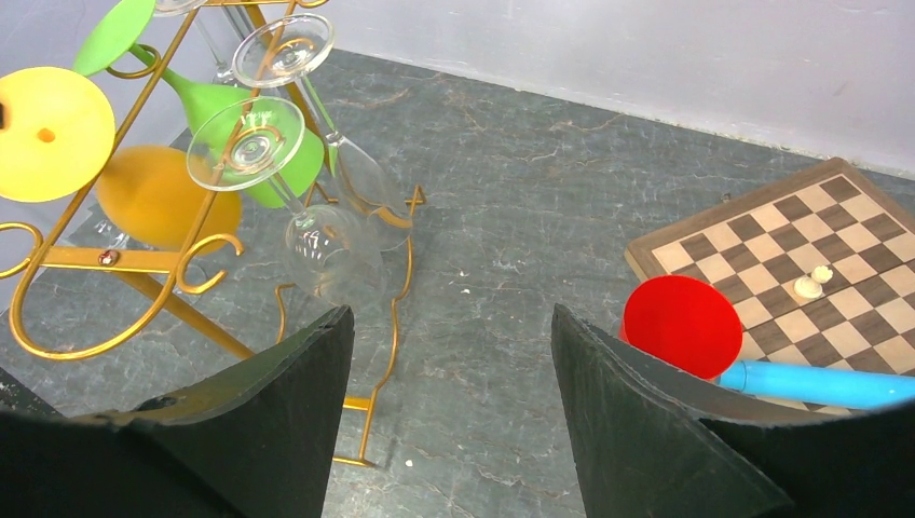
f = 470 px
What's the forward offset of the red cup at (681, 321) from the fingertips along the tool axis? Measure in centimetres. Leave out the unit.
11.9
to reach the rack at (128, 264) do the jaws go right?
no
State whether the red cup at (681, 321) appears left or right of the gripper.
right
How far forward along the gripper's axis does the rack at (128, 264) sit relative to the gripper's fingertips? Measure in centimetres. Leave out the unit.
6.5
